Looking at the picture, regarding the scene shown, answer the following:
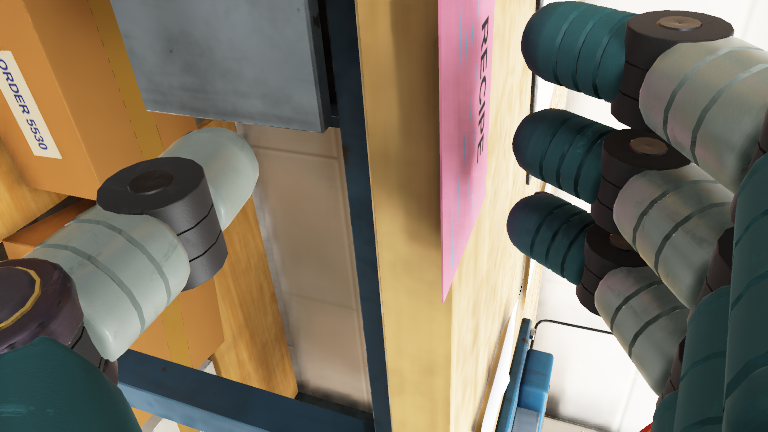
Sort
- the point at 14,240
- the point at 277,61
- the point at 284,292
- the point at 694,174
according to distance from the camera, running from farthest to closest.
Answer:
the point at 284,292
the point at 14,240
the point at 277,61
the point at 694,174

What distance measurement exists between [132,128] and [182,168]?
2.130 feet

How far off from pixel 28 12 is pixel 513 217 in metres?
0.61

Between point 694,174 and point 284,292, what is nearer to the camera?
point 694,174

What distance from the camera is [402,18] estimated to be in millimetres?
194

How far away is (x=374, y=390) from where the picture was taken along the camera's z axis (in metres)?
0.41

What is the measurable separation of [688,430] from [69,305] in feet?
0.43

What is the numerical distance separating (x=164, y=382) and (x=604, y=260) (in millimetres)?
489

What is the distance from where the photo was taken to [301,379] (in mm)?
1744

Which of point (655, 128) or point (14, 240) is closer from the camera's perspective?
point (655, 128)

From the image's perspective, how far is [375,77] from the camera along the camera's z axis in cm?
21.1

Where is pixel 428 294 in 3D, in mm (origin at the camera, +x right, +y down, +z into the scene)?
(21, 38, 266)

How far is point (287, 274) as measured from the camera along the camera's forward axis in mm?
1475

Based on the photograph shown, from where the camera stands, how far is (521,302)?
70.2cm

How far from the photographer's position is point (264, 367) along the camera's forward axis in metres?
1.52

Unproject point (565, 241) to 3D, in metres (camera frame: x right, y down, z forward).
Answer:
(0.065, 0.009, 0.199)

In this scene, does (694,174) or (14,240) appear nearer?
(694,174)

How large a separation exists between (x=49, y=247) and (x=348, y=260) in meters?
1.22

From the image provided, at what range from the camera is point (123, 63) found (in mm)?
716

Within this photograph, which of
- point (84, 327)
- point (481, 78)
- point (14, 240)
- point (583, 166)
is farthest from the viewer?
point (14, 240)

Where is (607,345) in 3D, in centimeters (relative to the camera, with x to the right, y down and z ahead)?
(49.0, 28.4, 121.6)

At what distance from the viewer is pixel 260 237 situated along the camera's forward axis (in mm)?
1387

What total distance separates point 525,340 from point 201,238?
0.64 m
